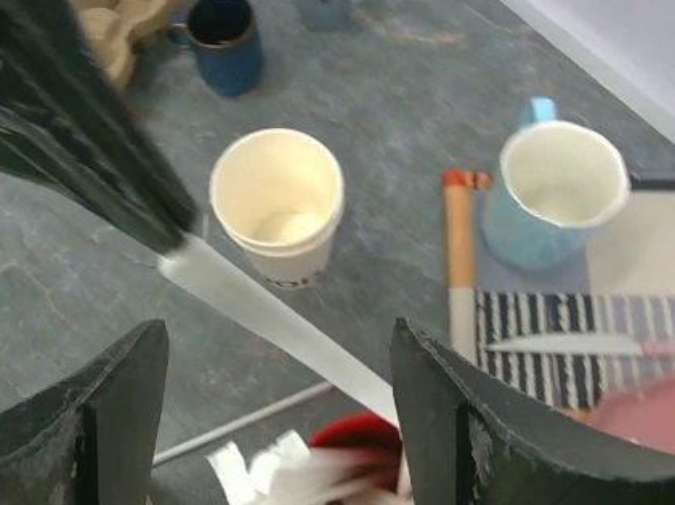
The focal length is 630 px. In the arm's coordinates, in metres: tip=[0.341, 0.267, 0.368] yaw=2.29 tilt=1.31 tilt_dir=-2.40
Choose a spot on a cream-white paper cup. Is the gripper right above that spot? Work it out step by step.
Cream-white paper cup: at (278, 181)
Going straight down, the gripper lands at: (303, 440)
Offset right in the image ≈ -0.020 m
Offset up in the image ≈ 0.211 m
Image right, in the arm's axes = (cos(yaw), sin(yaw)) = (cos(2.29), sin(2.29)) = (-0.659, 0.752)
Image up, in the arm's axes = (-sin(yaw), cos(yaw)) = (-0.752, -0.659)
Move = offset right · image right + offset up · image up = -0.020 · (-0.659, 0.752) + 0.211 · (-0.752, -0.659) = (-0.145, -0.154) m
Target = tip + move = (0.341, 0.267) + (-0.145, -0.154) = (0.196, 0.113) m
Length of the move = √((-0.145)² + (-0.154)²) = 0.212 m
Lined up (within 0.02 m)? 0.212 ≥ 0.02, so no
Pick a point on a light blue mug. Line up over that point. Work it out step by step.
Light blue mug: at (558, 186)
Going straight down, the gripper lands at: (303, 440)
Offset right in the image ≈ 0.195 m
Offset up in the image ≈ 0.206 m
Image right, in the arm's axes = (cos(yaw), sin(yaw)) = (cos(2.29), sin(2.29)) = (-0.659, 0.752)
Image up, in the arm's axes = (-sin(yaw), cos(yaw)) = (-0.752, -0.659)
Move = offset right · image right + offset up · image up = 0.195 · (-0.659, 0.752) + 0.206 · (-0.752, -0.659) = (-0.283, 0.011) m
Target = tip + move = (0.341, 0.267) + (-0.283, 0.011) = (0.058, 0.278) m
Length of the move = √((-0.283)² + 0.011²) = 0.283 m
Lined up before moving (within 0.02 m)? 0.283 ≥ 0.02, so no
